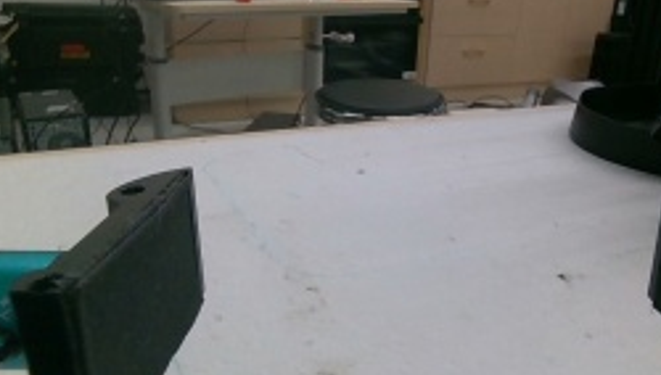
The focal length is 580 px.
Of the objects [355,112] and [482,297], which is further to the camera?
[355,112]

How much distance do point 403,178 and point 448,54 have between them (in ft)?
7.555

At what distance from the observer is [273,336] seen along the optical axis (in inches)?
8.92

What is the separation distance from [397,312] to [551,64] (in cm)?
290.6

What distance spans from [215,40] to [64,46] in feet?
2.031

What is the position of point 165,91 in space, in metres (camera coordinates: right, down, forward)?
(-0.496, -0.293, 1.766)

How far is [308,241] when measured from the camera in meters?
0.309

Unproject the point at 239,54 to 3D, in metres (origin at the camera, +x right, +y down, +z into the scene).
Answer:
(-0.313, -0.464, 2.009)

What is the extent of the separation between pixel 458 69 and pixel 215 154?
2.350 meters

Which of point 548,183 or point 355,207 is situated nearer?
point 355,207

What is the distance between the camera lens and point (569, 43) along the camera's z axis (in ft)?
9.369

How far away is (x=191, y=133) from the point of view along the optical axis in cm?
198.4

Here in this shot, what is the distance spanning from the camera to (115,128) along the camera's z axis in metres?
2.303

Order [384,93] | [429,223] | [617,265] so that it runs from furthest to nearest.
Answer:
1. [384,93]
2. [429,223]
3. [617,265]

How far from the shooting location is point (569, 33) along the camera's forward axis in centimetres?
283.5

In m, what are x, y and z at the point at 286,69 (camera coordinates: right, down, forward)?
(-0.153, -0.422, 2.066)

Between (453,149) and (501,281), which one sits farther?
(453,149)

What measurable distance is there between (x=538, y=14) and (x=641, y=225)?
265.0 centimetres

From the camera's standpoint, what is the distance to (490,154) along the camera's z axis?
493 mm

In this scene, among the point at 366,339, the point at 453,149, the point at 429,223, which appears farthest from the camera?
the point at 453,149

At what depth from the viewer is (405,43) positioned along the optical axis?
8.222 feet

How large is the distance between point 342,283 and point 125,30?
2.157 metres

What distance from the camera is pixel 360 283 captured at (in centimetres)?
26.7
